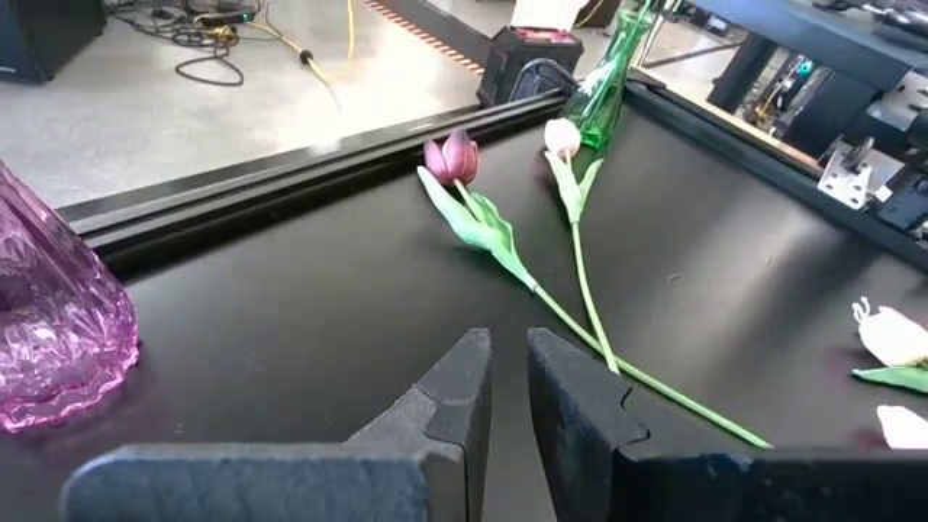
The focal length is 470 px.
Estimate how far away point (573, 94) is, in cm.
51.0
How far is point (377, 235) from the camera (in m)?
0.324
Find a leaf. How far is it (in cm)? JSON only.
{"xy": [572, 197], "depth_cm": 39.8}
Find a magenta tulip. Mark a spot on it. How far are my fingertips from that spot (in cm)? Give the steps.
Where the fingertips would meet: pixel (511, 347), depth ~ 11.0 cm
Magenta tulip: pixel (453, 161), depth ~ 36.8 cm
Forward = object depth - fingertip depth = 36.8 - 11.0 = 25.8 cm
Right of the fingertips ~ -2.2 cm
Down from the fingertips ~ -10.0 cm
Total distance = sqrt(forward**2 + right**2 + down**2) = sqrt(25.8**2 + (-2.2)**2 + (-10.0)**2) = 27.8 cm
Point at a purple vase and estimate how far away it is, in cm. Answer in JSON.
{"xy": [68, 342], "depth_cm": 17.7}
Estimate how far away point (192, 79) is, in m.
1.934
